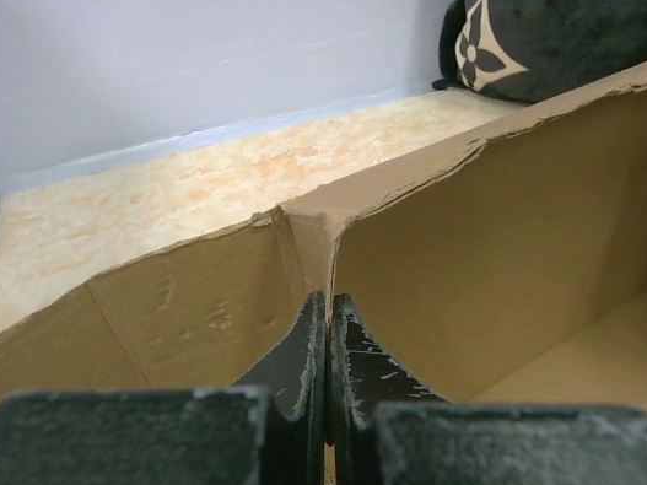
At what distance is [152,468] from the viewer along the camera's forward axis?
3.1 cm

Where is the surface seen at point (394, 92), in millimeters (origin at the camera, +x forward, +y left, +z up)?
(673, -100, 211)

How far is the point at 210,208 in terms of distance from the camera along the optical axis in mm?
508

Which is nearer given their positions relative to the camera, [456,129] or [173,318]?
[173,318]

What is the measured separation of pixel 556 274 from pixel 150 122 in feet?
1.750

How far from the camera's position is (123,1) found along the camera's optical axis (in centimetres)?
53.6

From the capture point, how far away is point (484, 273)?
24.2 cm

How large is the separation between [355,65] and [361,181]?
539mm

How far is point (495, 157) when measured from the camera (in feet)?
0.679

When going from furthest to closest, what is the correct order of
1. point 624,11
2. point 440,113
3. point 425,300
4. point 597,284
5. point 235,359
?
1. point 440,113
2. point 624,11
3. point 597,284
4. point 425,300
5. point 235,359

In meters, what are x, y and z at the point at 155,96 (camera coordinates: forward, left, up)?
(0.608, 0.212, 0.184)

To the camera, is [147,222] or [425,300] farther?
[147,222]

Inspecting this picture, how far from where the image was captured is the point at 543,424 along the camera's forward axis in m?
0.032

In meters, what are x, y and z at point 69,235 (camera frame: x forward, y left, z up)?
(0.504, 0.266, 0.008)

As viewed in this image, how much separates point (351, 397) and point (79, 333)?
0.402ft

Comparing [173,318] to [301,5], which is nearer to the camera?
[173,318]

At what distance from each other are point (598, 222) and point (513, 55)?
1.118ft

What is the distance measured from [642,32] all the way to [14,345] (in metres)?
0.548

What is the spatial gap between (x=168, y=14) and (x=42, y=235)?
0.286 metres

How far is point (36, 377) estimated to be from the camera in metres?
0.157

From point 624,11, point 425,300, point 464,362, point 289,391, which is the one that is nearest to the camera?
point 289,391

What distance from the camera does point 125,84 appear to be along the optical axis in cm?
58.9

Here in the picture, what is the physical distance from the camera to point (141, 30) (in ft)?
1.830
